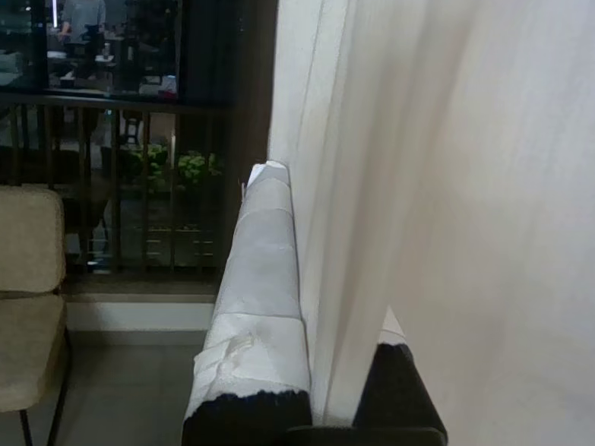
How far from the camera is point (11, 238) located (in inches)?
63.27

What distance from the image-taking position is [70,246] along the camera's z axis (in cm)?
190.4

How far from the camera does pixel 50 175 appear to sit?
178.9 centimetres

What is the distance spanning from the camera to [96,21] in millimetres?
1622

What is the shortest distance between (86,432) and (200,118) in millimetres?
1182

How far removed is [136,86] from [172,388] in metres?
1.141

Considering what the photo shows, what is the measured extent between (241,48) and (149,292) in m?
1.018

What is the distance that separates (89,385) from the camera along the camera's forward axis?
71.10 inches

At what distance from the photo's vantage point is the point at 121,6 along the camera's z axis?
1.618 metres

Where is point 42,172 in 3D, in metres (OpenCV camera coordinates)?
(-0.975, -0.193, 1.781)

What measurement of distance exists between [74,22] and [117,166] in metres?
0.535

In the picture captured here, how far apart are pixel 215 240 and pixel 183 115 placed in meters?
0.540

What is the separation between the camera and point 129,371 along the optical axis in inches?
74.68

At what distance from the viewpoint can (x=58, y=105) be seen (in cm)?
169.3

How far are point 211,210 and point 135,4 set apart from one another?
2.684 ft

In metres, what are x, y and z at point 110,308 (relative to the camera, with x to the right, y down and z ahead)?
(-0.775, 0.356, 1.973)

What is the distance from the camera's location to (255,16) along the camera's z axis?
5.454 feet

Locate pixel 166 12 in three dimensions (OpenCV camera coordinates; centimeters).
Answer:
(-45.9, -73.6, 165.8)
